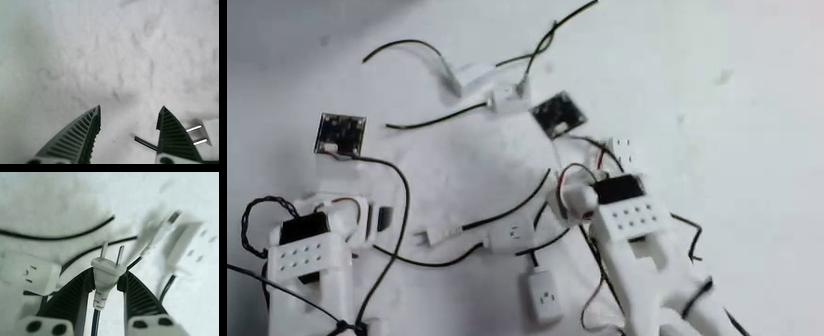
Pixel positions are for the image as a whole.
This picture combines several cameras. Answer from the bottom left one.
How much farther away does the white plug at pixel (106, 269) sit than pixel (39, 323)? It's 1.8 inches deeper.
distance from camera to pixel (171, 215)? It's about 6.0 inches away.
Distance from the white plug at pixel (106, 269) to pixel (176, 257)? Estimated: 3.1 inches.
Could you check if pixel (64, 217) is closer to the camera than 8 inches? Yes
